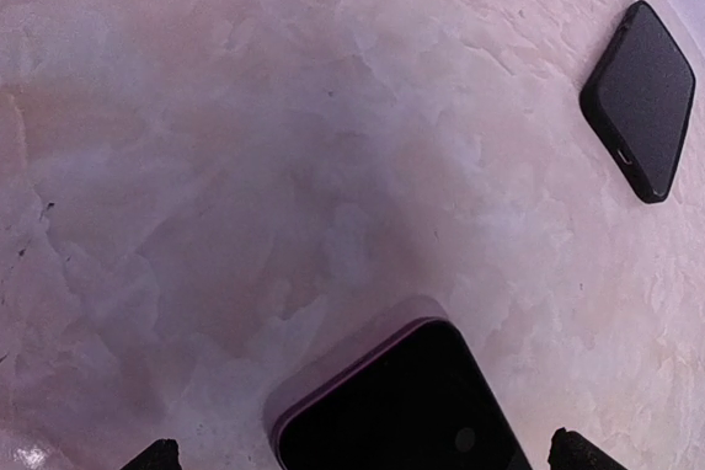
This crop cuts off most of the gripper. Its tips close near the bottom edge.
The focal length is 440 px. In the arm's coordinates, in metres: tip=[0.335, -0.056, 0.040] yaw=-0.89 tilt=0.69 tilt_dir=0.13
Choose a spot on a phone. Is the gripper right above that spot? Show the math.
Phone: at (404, 453)
Where the gripper would land: (329, 436)
Error right in the image ≈ 0.024 m
Error up in the image ≈ -0.010 m
Image right, in the arm's axes = (cos(yaw), sin(yaw)) = (cos(-0.89), sin(-0.89)) = (0.629, -0.777)
Image up, in the arm's axes = (-sin(yaw), cos(yaw)) = (0.777, 0.629)
Move = error right · image right + error up · image up = 0.024 · (0.629, -0.777) + (-0.010) · (0.777, 0.629) = (0.007, -0.025) m
Target = tip + move = (0.335, -0.056) + (0.007, -0.025) = (0.342, -0.081) m
Length of the move = √(0.007² + (-0.025)²) = 0.026 m
Lined up (within 0.02 m)? 0.026 ≥ 0.02, so no
